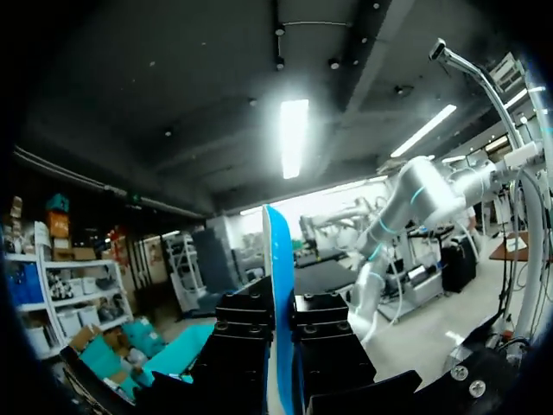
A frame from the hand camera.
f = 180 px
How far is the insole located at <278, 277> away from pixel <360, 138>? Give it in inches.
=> 166.6 inches
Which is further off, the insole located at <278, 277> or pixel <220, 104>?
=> Pixel <220, 104>
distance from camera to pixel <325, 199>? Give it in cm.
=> 494.6 centimetres
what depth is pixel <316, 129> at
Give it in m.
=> 3.047 metres
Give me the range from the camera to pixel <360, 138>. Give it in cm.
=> 355.8 centimetres
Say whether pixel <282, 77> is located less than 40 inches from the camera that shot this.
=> No
